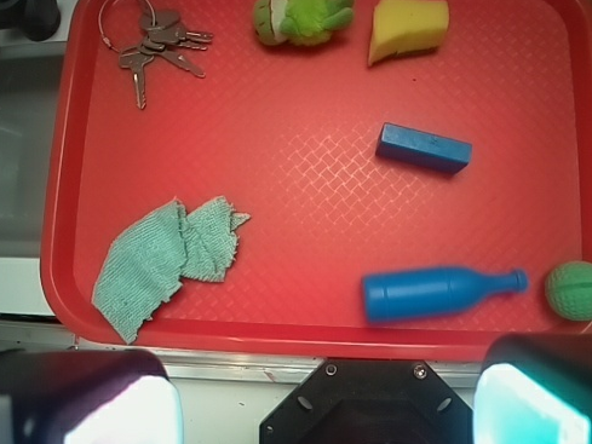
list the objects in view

keys, green plush toy, yellow sponge, blue block, teal cloth, blue bottle, green ball

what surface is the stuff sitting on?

a red plastic tray

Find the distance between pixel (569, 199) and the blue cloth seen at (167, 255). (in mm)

roughly 314 millimetres

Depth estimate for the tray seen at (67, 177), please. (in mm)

Maybe 315 millimetres.

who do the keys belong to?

can't tell from the photo

